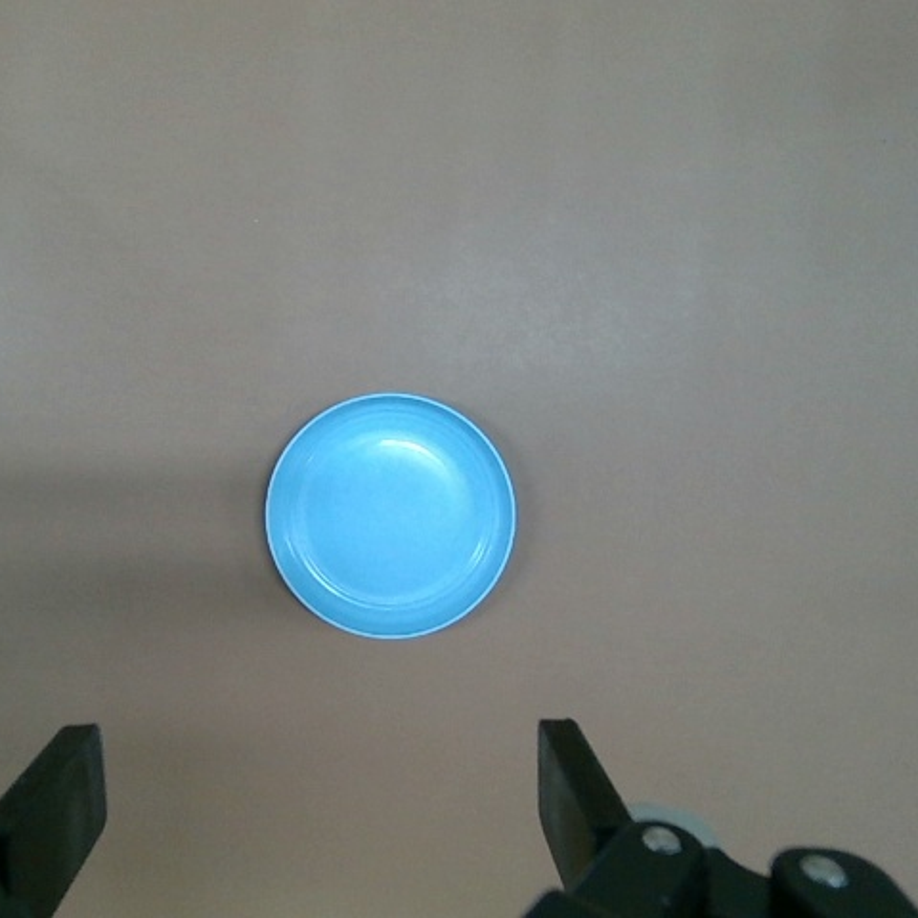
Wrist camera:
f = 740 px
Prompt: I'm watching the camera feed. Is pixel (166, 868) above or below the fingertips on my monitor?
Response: below

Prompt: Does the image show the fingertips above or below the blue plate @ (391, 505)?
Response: below

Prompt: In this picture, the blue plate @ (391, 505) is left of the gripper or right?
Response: right

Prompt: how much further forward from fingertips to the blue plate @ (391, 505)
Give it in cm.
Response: 43.8

